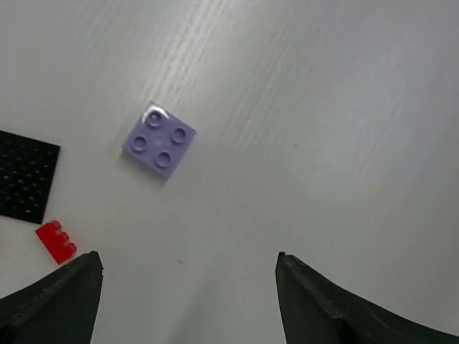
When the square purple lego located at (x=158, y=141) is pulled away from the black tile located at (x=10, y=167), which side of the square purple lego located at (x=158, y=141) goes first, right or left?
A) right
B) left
A
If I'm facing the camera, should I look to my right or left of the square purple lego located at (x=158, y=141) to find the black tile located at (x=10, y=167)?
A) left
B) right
B
